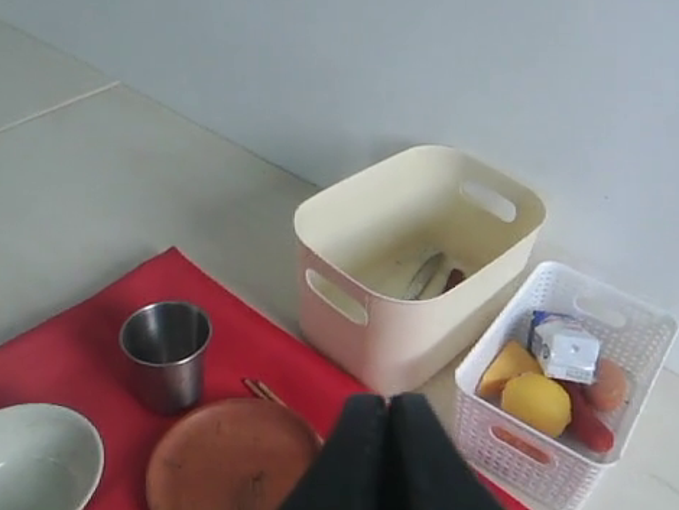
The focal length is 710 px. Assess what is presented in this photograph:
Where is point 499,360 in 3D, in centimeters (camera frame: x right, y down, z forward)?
(15.7, 10.4, 69.6)

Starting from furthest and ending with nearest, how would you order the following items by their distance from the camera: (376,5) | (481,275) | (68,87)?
1. (68,87)
2. (376,5)
3. (481,275)

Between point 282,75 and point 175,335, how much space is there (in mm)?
394

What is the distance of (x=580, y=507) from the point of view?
618 millimetres

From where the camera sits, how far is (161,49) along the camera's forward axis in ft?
3.483

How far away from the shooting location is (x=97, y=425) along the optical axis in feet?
2.167

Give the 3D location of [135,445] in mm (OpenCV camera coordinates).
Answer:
(-180, 168, 647)

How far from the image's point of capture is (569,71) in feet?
2.146

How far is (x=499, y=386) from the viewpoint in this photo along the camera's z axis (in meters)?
0.685

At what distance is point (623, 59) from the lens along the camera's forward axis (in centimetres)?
61.4

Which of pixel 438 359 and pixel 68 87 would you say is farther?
pixel 68 87

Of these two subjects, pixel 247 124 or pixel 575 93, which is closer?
pixel 575 93

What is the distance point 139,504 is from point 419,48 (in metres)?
0.517

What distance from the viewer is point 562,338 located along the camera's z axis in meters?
0.657

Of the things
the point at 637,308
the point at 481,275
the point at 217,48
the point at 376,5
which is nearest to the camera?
the point at 481,275

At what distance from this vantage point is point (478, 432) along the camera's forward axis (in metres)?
0.625

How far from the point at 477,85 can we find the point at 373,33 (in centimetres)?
13.8

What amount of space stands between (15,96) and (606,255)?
899 millimetres

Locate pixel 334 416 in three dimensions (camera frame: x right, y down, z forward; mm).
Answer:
(-4, 152, 673)

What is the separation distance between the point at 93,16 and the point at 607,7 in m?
0.824

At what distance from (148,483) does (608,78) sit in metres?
0.530

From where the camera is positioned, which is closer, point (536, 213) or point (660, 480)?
point (660, 480)

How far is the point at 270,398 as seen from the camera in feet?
2.245
